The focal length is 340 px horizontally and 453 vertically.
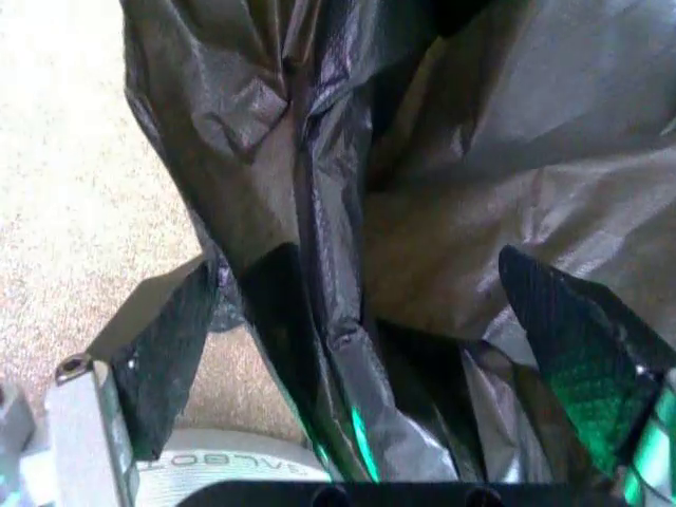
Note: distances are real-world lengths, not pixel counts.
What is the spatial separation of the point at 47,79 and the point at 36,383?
18.9 centimetres

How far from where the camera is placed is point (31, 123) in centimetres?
26.1

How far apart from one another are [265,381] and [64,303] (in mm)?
188

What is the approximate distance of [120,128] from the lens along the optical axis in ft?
0.936

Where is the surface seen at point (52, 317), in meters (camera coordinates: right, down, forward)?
(-0.240, 0.040, 0.284)

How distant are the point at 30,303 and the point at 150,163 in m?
0.128

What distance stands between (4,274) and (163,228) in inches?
4.63

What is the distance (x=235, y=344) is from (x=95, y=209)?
0.504 ft

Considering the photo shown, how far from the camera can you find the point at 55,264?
0.280m

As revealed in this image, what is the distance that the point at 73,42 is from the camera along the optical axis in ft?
0.869

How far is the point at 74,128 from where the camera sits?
0.272 meters

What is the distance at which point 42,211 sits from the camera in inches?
10.70

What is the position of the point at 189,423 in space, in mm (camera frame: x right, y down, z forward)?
(-149, 128, 344)

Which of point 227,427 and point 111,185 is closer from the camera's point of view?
point 111,185

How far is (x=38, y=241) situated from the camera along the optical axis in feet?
0.896

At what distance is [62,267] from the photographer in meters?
0.282

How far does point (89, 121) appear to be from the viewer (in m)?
0.276

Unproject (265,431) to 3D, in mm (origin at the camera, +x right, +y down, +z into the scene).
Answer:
(-77, 145, 371)

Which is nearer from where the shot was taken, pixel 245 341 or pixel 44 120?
pixel 44 120

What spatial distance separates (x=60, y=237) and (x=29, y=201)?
0.029m

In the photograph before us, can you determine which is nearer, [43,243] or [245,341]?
[43,243]
